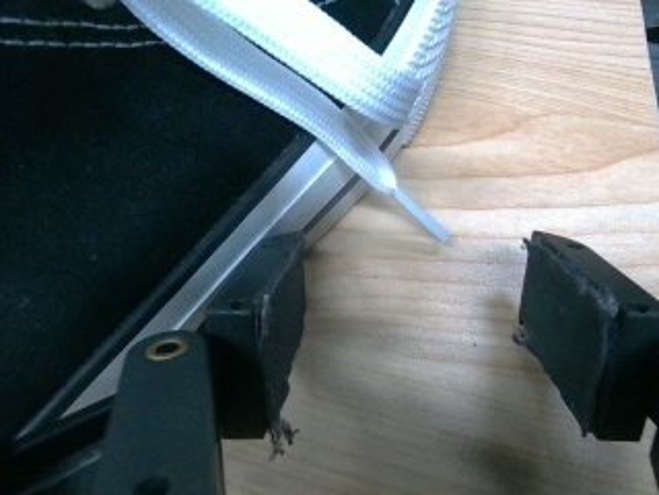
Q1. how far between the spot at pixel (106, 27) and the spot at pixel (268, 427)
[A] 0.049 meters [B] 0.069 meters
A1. B

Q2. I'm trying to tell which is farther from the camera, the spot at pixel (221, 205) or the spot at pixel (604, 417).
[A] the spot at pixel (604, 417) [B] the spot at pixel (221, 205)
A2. B

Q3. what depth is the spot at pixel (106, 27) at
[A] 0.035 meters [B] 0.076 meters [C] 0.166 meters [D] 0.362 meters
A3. B

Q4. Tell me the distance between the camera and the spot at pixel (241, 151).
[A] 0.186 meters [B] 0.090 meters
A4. B

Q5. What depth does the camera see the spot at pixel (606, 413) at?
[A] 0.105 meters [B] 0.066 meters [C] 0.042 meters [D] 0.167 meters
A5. B

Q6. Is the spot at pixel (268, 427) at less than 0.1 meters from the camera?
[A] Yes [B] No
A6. A

